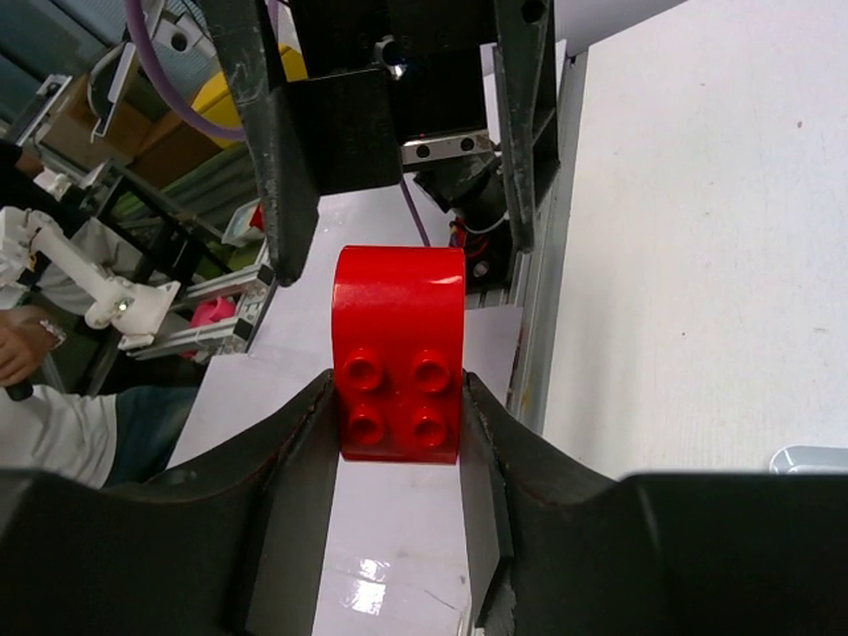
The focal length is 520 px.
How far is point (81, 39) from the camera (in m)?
3.841
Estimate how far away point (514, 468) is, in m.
0.081
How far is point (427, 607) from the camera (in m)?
0.435
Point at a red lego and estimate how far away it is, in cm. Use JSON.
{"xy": [399, 351], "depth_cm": 12.7}
